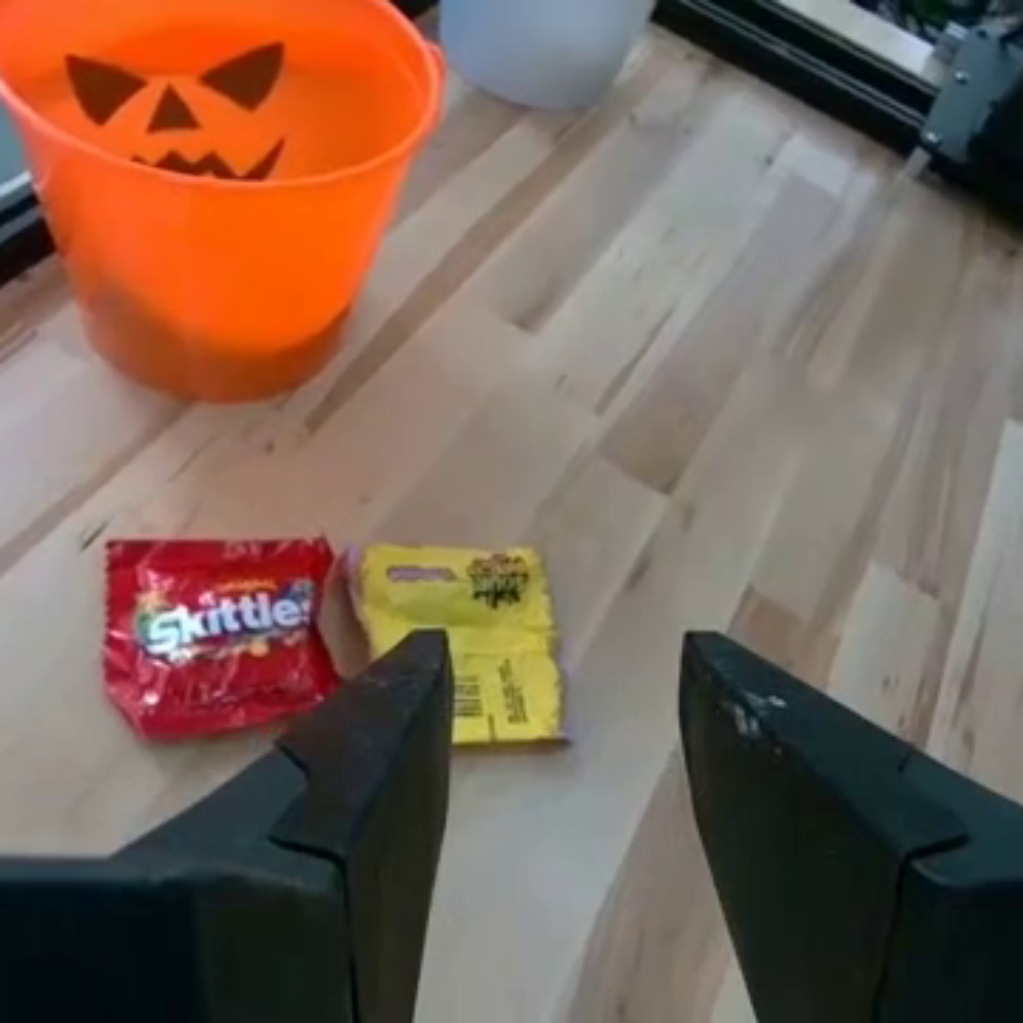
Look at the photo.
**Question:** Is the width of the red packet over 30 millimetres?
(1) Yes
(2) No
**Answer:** (1) Yes

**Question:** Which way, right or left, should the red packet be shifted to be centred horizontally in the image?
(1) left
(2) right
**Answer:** (2) right

